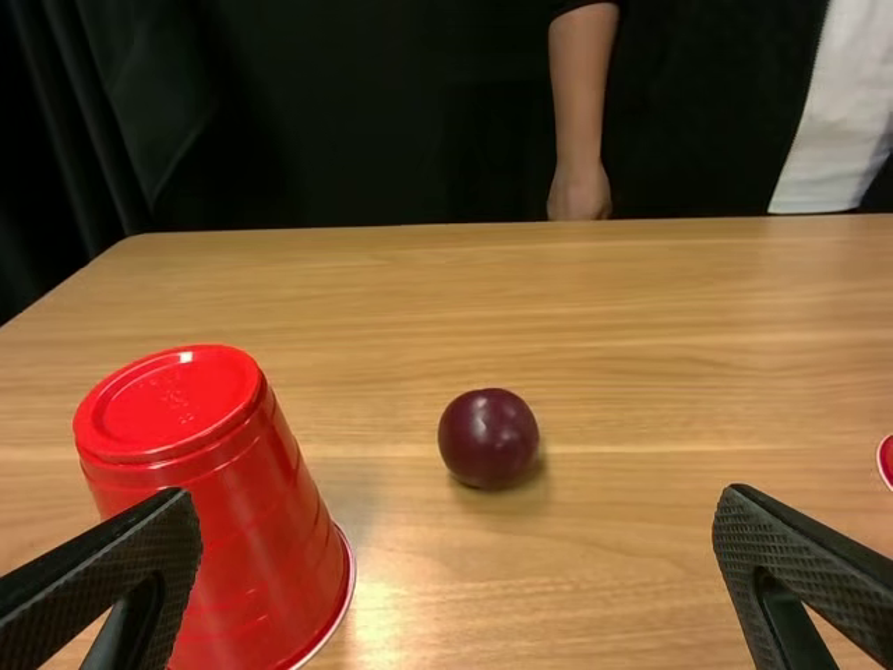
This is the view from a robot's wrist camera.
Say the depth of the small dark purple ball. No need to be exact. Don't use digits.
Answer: Two hundred seventy-five millimetres.
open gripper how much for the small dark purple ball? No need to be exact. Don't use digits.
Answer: Fifty-two millimetres.
